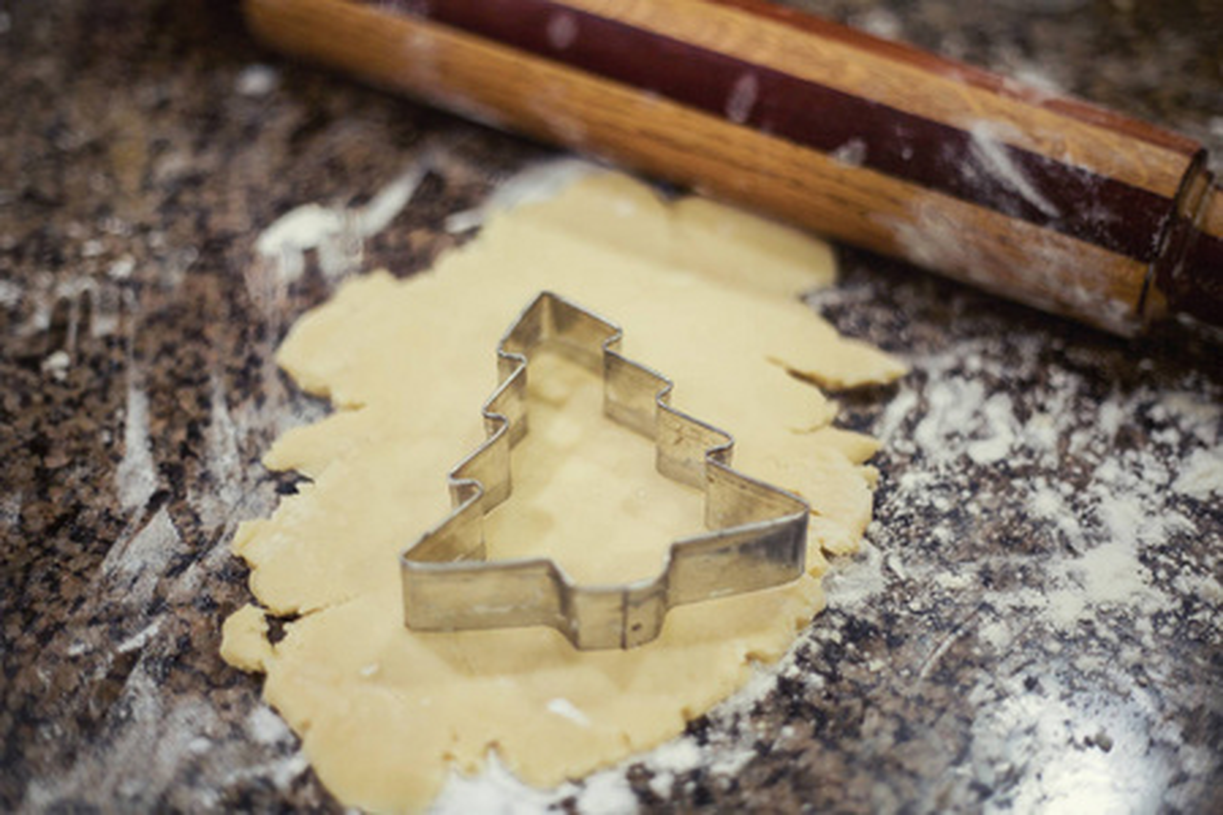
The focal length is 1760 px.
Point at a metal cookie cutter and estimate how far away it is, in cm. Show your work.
Location: (542, 585)
Edge pixels: (400, 558), (797, 498)
Size in the image = √((797 − 400)² + (558 − 498)²) = 402 px
Actual size ≈ 6.8 cm
Depth = focal length × actual size ÷ size in the image = 1760 × 6.8 ÷ 402 = 29.8 cm
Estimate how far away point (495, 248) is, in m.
0.370
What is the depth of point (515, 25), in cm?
37.3
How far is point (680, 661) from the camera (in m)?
0.296
